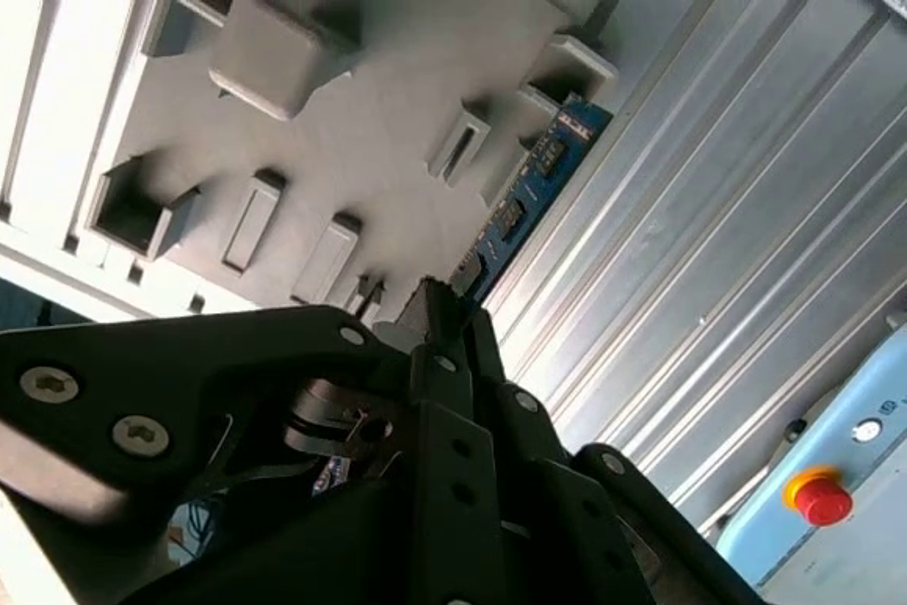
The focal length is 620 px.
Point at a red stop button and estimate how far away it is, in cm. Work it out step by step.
Position in the image: (820, 500)
Opposite edges: (803, 470), (830, 525)
Span in pixels = sqrt((830 - 803)**2 + (525 - 470)**2) = 61 px
Physical span ~ 3.6 cm
Depth = focal length * physical span / span in pixels = 620 * 3.6 / 61 = 36.6 cm
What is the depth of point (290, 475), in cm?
11.4
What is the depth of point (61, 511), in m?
0.072
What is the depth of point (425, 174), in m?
0.333
